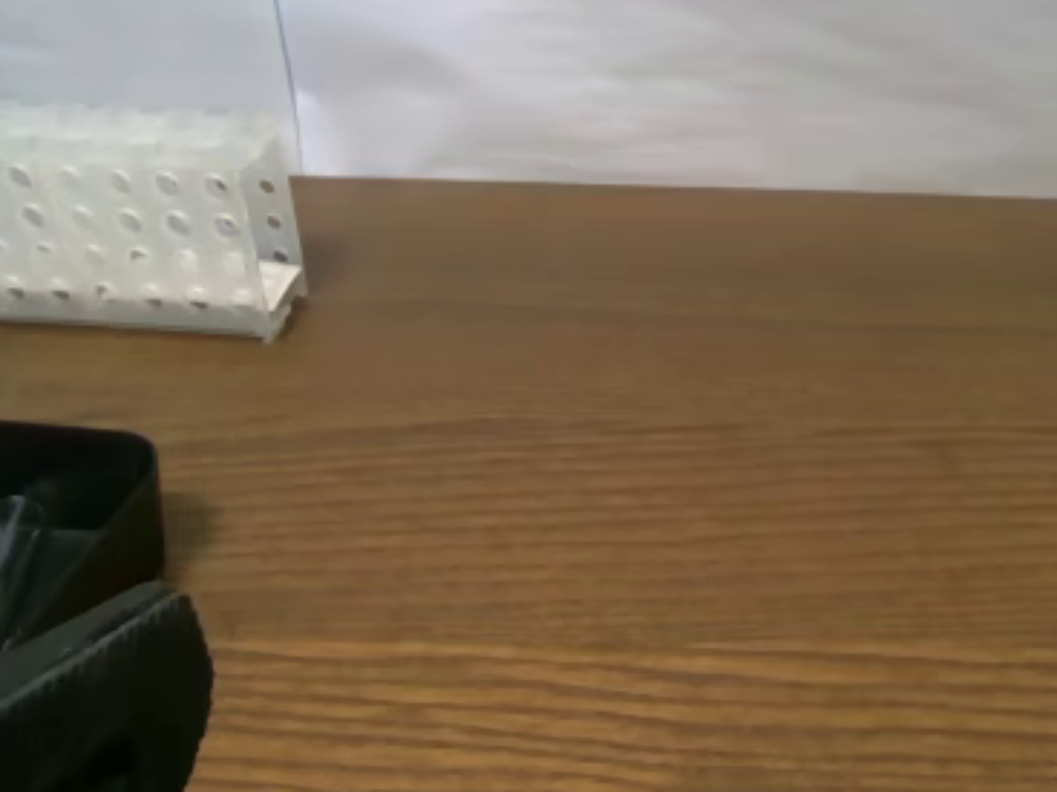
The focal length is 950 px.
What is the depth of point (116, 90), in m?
0.596
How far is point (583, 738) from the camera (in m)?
0.281
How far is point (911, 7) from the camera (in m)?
0.577
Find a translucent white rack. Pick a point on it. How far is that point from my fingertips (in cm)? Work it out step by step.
Where the fingertips would meet: pixel (660, 644), depth ~ 9.9 cm
Translucent white rack: pixel (59, 214), depth ~ 43.2 cm
Forward = object depth - fingertip depth = 43.2 - 9.9 = 33.3 cm
Right of the fingertips ~ -27.6 cm
Down from the fingertips ~ -9.5 cm
Straight-line distance = sqrt(forward**2 + right**2 + down**2) = sqrt(33.3**2 + (-27.6)**2 + (-9.5)**2) = 44.3 cm
